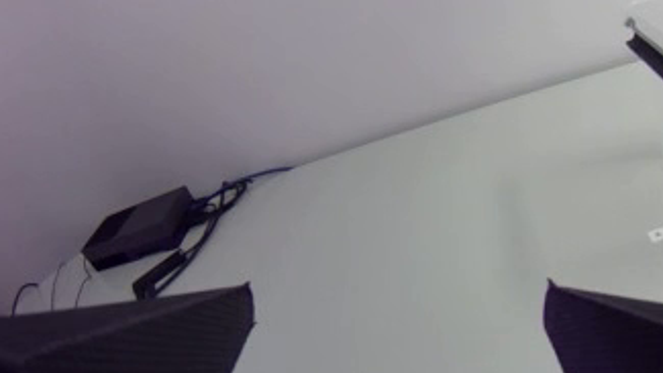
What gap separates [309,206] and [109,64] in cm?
45.7

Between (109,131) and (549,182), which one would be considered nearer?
(549,182)

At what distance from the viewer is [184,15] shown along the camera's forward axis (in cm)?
68.8

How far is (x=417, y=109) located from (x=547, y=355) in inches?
19.30

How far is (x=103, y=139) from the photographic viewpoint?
84.8 cm

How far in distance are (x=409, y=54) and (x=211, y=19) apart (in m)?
0.32

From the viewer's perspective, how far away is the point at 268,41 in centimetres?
70.0

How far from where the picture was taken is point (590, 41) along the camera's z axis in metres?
0.61

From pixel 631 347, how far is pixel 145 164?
2.984 ft

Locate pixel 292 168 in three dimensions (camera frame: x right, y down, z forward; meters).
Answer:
(-0.069, -0.032, 0.818)

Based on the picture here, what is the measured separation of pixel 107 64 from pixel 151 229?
0.31m

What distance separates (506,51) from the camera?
0.65 metres

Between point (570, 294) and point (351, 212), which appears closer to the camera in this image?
point (570, 294)

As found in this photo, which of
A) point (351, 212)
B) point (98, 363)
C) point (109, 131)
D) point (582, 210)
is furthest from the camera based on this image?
point (109, 131)

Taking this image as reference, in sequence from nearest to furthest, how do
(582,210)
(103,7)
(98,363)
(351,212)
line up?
(98,363)
(582,210)
(351,212)
(103,7)

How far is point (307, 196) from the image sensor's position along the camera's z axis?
70.4 centimetres

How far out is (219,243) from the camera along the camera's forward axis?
71.0 centimetres

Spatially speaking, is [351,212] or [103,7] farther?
[103,7]

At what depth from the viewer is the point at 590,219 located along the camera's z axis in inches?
15.91

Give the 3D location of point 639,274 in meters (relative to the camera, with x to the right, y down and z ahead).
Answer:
(0.258, 0.077, 0.325)

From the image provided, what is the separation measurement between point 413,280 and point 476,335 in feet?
0.34

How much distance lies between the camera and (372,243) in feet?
1.76

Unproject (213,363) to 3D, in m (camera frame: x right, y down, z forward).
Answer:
(-0.024, 0.035, 0.085)
